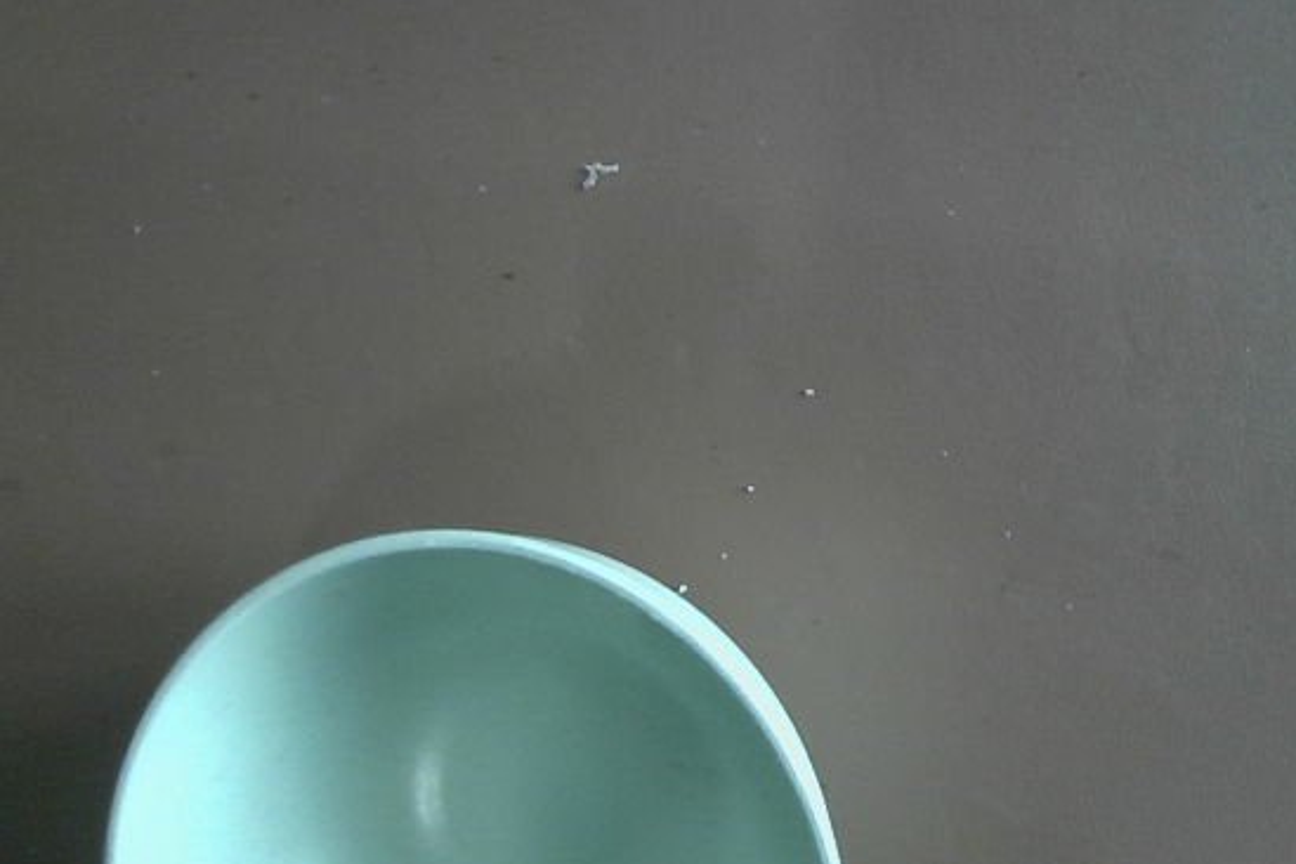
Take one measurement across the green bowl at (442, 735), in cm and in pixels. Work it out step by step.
True span ≈ 11.9 cm
Edges: (138, 734), (796, 734)
Apparent span = 796 − 138 = 658 px
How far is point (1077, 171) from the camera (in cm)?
22.1
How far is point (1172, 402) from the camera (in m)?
0.219
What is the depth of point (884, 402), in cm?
22.9
